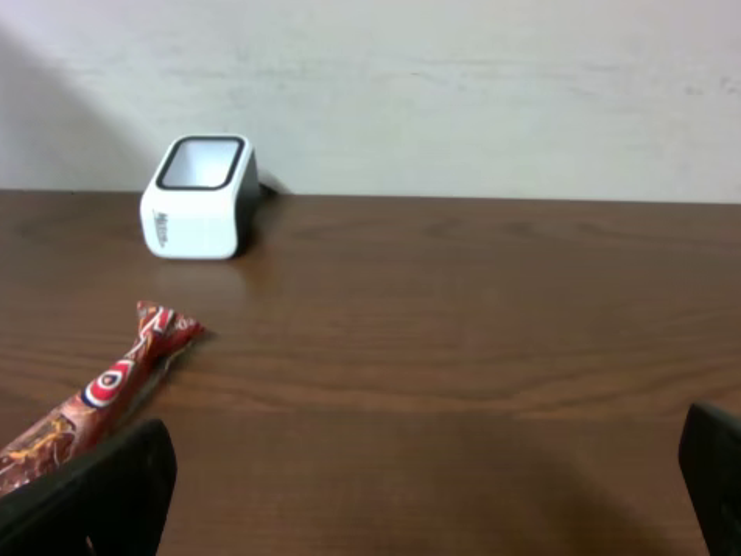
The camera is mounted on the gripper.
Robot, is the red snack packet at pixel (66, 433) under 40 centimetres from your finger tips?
yep
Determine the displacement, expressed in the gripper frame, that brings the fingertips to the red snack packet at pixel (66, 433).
left 18.3 centimetres, down 11.3 centimetres, forward 13.0 centimetres
